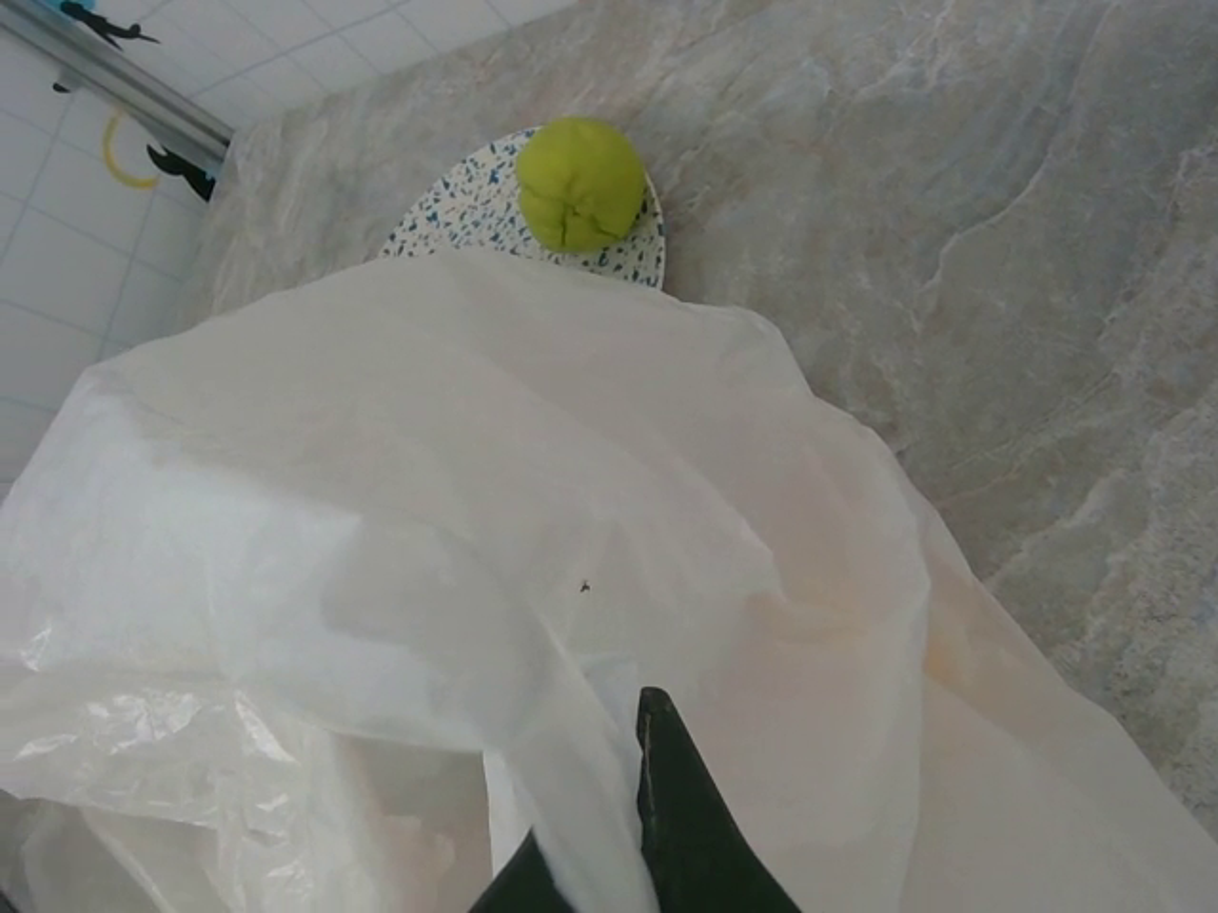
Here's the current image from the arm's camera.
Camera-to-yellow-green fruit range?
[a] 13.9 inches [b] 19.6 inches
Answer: [a]
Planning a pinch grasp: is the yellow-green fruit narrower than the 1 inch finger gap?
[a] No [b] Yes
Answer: [a]
